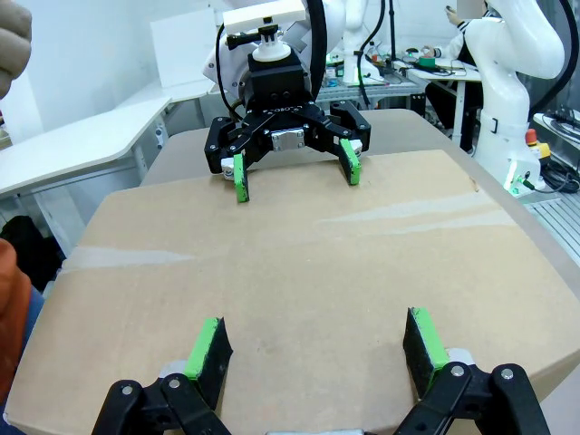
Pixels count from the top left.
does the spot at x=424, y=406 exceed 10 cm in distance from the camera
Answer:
No
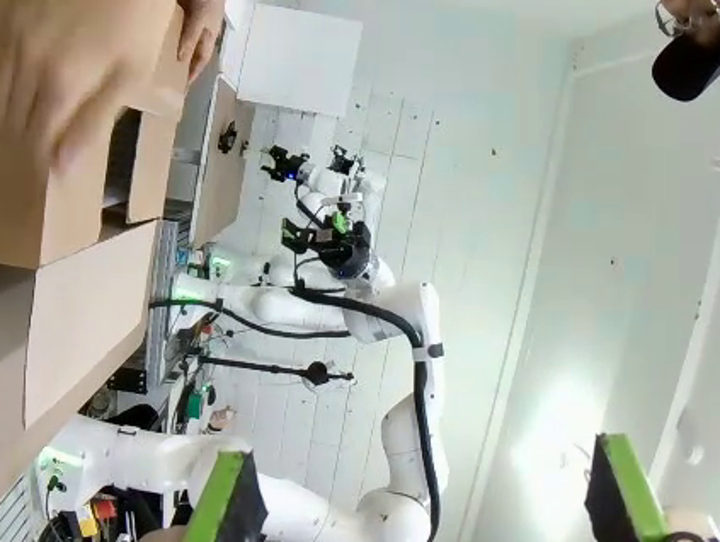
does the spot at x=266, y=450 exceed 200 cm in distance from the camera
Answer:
Yes
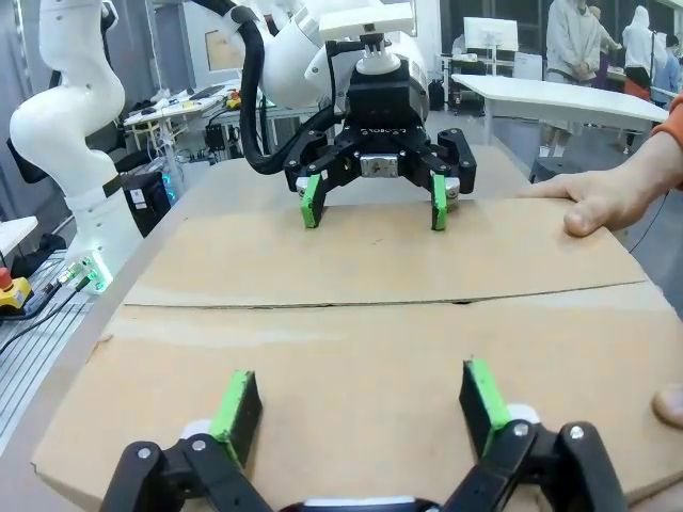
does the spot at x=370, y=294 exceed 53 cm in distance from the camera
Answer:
No
